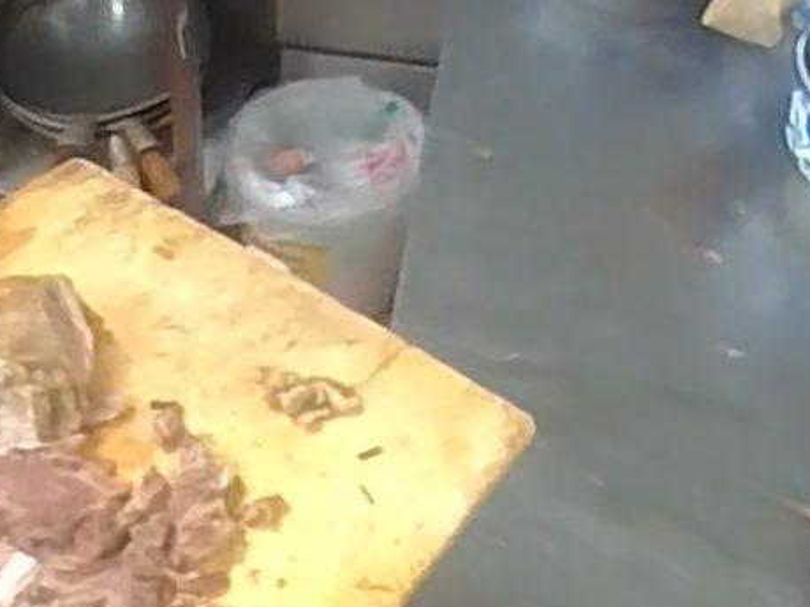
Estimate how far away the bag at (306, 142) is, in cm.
157.1
